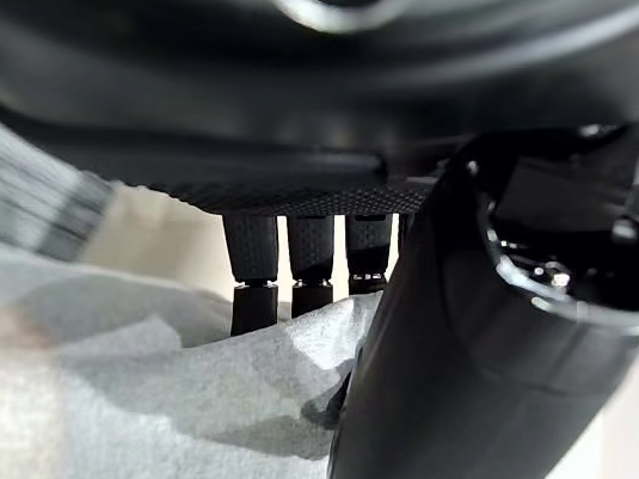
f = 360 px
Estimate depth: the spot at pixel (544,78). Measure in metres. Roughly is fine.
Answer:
0.05 m
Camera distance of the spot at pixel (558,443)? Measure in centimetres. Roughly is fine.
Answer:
7 cm
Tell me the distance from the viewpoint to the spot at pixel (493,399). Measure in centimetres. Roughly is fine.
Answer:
7 cm
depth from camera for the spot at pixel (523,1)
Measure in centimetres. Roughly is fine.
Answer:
5 cm
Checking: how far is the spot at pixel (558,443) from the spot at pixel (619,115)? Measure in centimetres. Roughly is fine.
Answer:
6 cm
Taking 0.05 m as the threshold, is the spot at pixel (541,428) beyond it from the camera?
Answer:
yes
